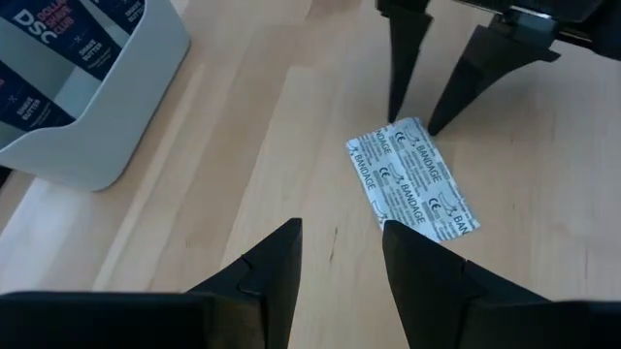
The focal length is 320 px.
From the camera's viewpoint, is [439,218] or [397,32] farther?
[439,218]

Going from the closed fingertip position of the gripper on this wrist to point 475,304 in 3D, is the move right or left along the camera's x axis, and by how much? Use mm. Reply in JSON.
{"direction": "right", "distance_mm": 19}

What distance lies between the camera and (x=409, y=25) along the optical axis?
0.174 m

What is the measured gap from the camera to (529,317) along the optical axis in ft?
0.143

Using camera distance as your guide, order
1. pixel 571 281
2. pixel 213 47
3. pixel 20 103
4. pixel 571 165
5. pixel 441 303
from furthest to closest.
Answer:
pixel 213 47 → pixel 20 103 → pixel 571 165 → pixel 571 281 → pixel 441 303

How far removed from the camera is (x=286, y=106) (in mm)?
257

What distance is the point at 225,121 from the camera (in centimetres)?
26.4

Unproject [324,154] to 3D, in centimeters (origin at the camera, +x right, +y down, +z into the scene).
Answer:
(0.8, -1.7, 23.3)

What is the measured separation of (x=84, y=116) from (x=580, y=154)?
33.2cm

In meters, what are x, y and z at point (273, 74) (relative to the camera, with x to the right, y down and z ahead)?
(-0.035, -0.090, 0.273)

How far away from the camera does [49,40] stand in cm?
23.6

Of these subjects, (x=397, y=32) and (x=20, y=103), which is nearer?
(x=397, y=32)

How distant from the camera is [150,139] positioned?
273 mm

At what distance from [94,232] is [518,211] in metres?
0.306

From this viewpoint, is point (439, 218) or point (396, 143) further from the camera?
point (396, 143)

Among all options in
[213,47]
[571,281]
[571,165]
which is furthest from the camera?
[213,47]

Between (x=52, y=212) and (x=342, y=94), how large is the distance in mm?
263

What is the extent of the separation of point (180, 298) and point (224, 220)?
0.658 feet

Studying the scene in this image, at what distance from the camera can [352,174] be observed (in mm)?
223

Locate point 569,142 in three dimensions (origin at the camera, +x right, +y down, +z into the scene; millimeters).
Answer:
(165, -22, 200)

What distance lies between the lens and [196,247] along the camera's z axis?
8.87 inches

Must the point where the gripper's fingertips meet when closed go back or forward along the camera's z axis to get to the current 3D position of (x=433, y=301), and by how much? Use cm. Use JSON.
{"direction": "back", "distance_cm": 3.9}

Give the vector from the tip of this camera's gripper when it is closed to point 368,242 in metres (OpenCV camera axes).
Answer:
(0.025, 0.023, 0.093)

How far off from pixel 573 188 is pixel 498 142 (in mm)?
51

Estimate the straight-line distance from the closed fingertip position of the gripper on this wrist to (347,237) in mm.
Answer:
100

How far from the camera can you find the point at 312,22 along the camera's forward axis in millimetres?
287

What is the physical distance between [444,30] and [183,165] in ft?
0.786
